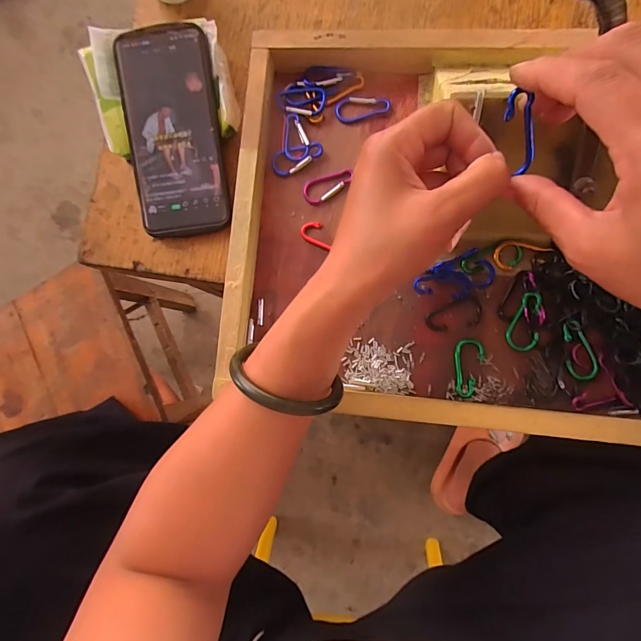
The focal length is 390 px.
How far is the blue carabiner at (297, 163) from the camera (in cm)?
32.8
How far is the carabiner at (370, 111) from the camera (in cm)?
33.0
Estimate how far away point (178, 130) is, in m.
0.331
